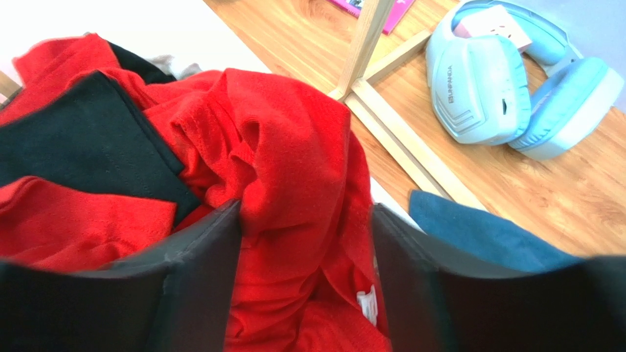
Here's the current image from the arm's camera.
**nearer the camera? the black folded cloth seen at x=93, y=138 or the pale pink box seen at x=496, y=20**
the black folded cloth

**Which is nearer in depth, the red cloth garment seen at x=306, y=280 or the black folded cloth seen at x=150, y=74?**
the red cloth garment

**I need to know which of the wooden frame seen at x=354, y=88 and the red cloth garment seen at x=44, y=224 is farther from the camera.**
the wooden frame

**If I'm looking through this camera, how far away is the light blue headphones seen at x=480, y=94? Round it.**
29 centimetres

